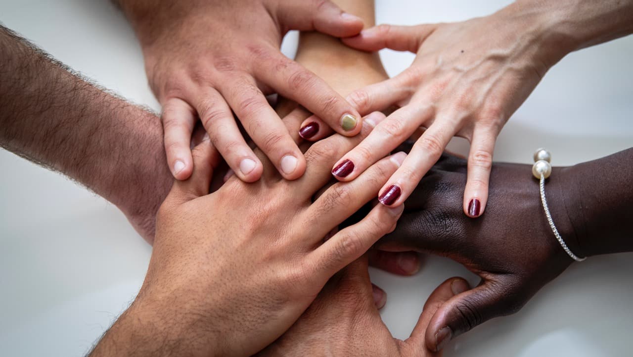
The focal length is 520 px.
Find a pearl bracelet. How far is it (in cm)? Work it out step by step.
Position in the image: (542, 175)
Edge pixels: (537, 151), (572, 259)
Span in the image = √((572 - 537)² + (259 - 151)²) = 114 px
True span ≈ 6.3 cm
Distance = focal length · true span / span in the image = 520 · 6.3 / 114 = 28.7 cm
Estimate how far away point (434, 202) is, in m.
0.289
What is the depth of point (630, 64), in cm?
35.1
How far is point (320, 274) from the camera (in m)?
0.265
